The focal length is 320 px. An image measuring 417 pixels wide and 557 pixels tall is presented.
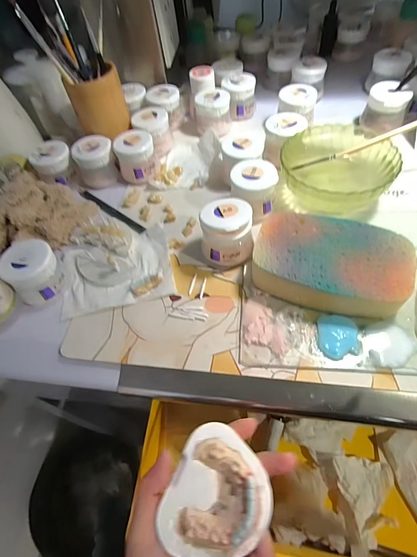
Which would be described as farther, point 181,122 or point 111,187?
point 181,122

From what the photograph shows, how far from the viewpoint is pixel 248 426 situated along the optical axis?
24.2 centimetres

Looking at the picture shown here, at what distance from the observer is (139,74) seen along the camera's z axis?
0.518m

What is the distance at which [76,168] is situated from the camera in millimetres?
427

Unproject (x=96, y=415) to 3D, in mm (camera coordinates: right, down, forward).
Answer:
(-317, 384, 888)

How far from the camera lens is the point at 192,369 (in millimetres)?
273

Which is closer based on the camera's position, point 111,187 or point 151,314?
point 151,314

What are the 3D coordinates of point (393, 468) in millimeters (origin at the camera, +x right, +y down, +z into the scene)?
(222, 228, 378)

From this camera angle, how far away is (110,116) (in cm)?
41.2

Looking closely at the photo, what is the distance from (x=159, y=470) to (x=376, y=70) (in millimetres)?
598

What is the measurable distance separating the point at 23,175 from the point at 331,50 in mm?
575

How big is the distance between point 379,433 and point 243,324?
0.261m

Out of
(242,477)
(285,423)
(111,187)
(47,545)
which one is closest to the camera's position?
(242,477)

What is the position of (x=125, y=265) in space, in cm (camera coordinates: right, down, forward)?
(-8.9, -1.4, 33.8)

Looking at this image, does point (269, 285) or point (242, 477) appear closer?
point (242, 477)

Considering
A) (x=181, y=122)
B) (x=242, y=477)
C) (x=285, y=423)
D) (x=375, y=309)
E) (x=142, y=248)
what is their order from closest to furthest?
1. (x=242, y=477)
2. (x=375, y=309)
3. (x=142, y=248)
4. (x=285, y=423)
5. (x=181, y=122)

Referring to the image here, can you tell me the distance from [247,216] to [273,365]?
0.138 m

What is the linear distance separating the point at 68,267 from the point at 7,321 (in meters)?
0.079

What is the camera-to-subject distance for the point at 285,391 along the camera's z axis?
0.262 metres

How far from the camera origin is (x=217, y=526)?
202 mm

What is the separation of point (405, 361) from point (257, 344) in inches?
4.71

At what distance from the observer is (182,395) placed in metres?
0.279

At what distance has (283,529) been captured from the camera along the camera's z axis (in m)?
0.353
